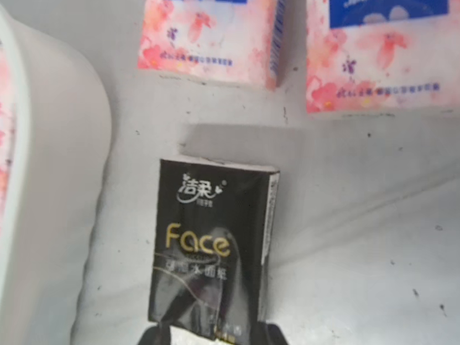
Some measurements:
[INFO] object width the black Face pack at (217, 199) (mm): 43
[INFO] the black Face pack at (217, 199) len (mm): 61
